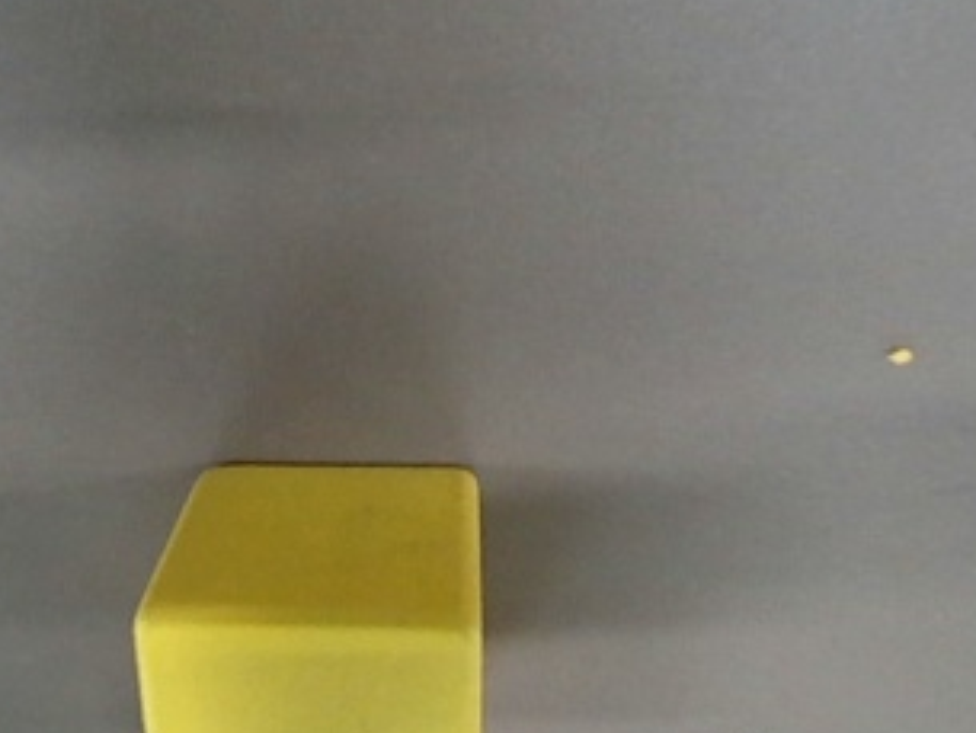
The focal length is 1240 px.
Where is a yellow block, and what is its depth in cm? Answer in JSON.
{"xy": [312, 603], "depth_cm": 18.2}
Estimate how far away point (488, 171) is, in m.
0.202
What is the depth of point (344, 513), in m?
0.206
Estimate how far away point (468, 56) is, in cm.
19.6
